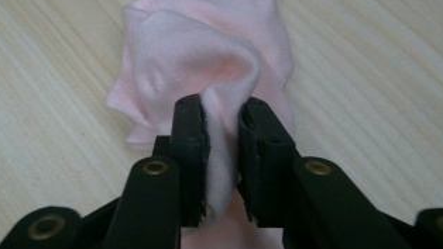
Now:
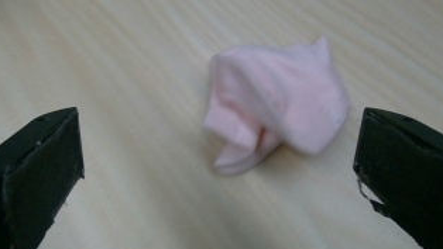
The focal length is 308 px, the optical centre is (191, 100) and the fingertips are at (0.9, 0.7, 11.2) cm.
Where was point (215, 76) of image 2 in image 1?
[126, 34]
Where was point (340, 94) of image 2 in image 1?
[281, 54]
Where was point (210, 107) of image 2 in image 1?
[120, 74]
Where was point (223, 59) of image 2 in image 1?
[133, 11]
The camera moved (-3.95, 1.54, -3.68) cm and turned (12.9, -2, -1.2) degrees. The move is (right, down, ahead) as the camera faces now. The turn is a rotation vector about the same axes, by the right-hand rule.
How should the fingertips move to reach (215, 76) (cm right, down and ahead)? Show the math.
In image 1: (126, 34)
Lens distortion: small
Without the rotation = (126, 34) rotated by (-12.9, 2, 1.2) degrees = (139, 103)
Shift in x = 139 − 215 = -76 px
Pixels from centre = 139 − 191 = -52 px
Depth = (focal length × move right − pixels from centre × move ahead) / shift = (308 × (-3.95) − (-52) × (-3.68)) / (-76) = (-1216.6 − 191.36) / (-76) = -1407.96 / (-76) = 18.5 cm
Right of the camera = (x − centre x) × depth / focal length = (215 − 191) × 18.5 / 308 = 1.4 cm
Down from the camera = (y − centre y) × depth / focal length = (76 − 100) × 18.5 / 308 = -1.4 cm
From the fingertips = (right, down, depth) − fingertips = (1.4, -1.4, 18.5) − (0.9, 0.7, 11.2) = (0.5, -2.1, 7.3) cm
Would the fingertips close on that exact spot? no
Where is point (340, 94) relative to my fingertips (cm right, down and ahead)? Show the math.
In image 1: (281, 54)
Lens distortion: small
Without the rotation = (281, 54) rotated by (-12.9, 2, 1.2) degrees = (292, 126)
Shift in x = 292 − 340 = -48 px
Pixels from centre = 292 − 191 = 101 px
Depth = (focal length × move right − pixels from centre × move ahead) / shift = (308 × (-3.95) − 101 × (-3.68)) / (-48) = (-1216.6 − (-371.68)) / (-48) = -844.92 / (-48) = 17.6 cm
Right of the camera = (x − centre x) × depth / focal length = (340 − 191) × 17.6 / 308 = 8.5 cm
Down from the camera = (y − centre y) × depth / focal length = (94 − 100) × 17.6 / 308 = -0.3 cm
From the fingertips = (right, down, depth) − fingertips = (8.5, -0.3, 17.6) − (0.9, 0.7, 11.2) = (7.6, -1.0, 6.4) cm
Would the fingertips close on that exact spot? no
